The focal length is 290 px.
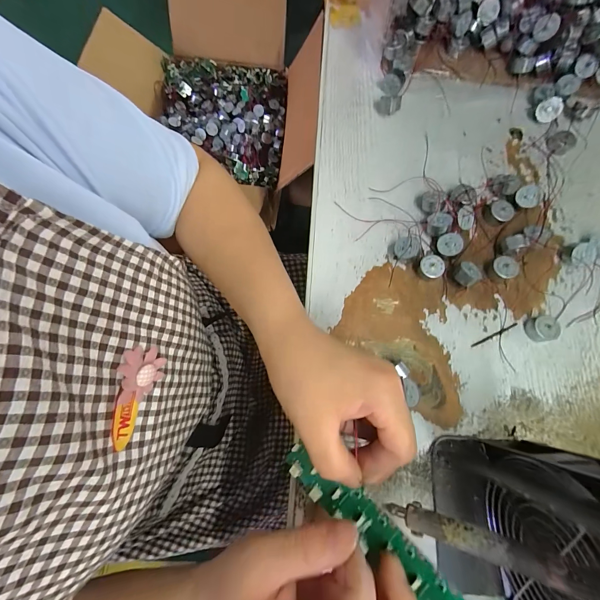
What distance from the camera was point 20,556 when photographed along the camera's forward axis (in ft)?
0.488

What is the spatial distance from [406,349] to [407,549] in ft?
0.490

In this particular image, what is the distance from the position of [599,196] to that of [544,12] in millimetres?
215

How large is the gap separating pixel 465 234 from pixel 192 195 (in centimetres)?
27.0

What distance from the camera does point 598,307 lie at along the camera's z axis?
28.7 centimetres

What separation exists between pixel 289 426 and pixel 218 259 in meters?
0.335

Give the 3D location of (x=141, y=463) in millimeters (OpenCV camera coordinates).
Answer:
(-109, 112, 199)

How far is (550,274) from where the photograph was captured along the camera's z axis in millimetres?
296

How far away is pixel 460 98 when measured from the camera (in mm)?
356

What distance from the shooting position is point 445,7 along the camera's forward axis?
33.2 cm

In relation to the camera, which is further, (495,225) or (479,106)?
(479,106)

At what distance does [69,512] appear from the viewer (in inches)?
6.41

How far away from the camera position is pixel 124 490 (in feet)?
0.618

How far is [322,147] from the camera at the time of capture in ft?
1.093

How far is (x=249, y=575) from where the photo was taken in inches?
6.47

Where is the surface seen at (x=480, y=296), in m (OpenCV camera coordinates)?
(0.179, -0.003, 0.286)

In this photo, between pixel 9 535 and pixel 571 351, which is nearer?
pixel 9 535

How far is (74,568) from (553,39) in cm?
64.6

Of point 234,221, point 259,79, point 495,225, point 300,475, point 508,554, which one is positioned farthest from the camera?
point 259,79

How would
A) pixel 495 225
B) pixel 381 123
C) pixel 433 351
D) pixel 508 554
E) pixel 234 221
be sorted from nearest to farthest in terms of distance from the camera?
pixel 508 554, pixel 234 221, pixel 433 351, pixel 495 225, pixel 381 123

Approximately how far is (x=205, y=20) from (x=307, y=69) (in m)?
0.275

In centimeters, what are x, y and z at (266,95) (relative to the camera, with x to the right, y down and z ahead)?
(-8.0, -48.2, 68.6)

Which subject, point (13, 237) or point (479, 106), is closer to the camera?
point (13, 237)
